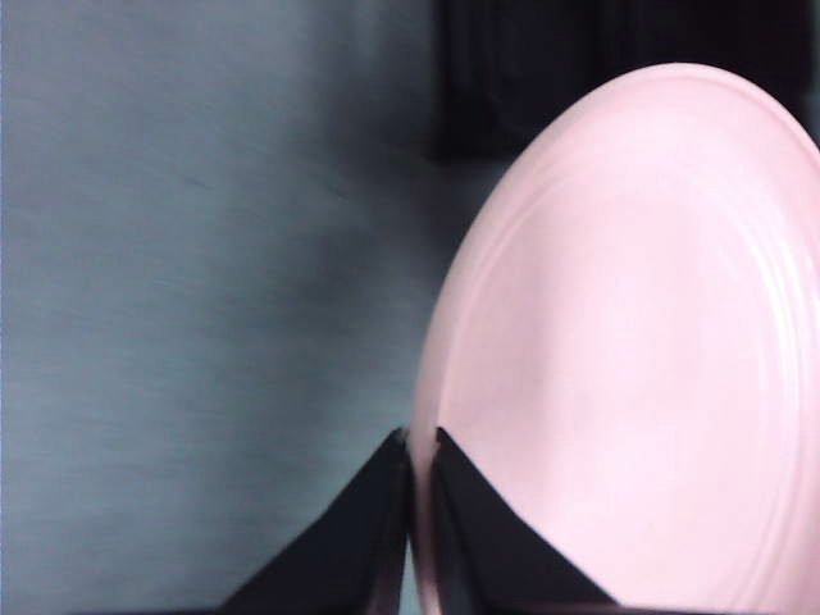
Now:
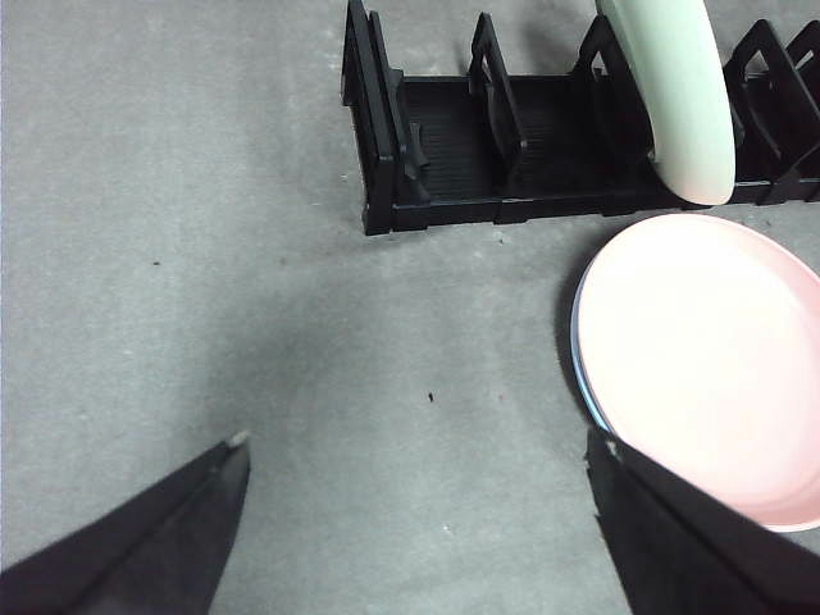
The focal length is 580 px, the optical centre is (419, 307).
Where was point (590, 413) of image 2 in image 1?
hidden
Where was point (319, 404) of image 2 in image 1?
[356, 358]
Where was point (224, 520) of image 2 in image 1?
on the gripper
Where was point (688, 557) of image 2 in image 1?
on the gripper
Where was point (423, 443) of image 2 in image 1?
hidden
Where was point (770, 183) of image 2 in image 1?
out of view
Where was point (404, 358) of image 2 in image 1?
hidden
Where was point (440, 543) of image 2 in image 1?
hidden
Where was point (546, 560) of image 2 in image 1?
hidden
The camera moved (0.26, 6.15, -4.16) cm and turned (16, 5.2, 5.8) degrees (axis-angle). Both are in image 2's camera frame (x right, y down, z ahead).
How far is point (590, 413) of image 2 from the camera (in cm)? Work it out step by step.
Same point in image 1: hidden, so can't triangulate
Depth ≈ 35.5 cm
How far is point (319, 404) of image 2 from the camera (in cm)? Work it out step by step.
Same point in image 1: (356, 358)
Lens distortion: small
Without the rotation = (356, 358) rotated by (-16, -5.2, -5.8) degrees = (310, 542)
Shift in y = 542 - 404 = 138 px
Pixels from centre = 542 - 307 = 235 px
Depth = (focal length * move down - pixels from centre * move ahead) / shift = (580 * 6.15 - 235 * (-4.16)) / 138 = (3567 - (-977.6)) / 138 = 4544.6 / 138 = 32.9 cm
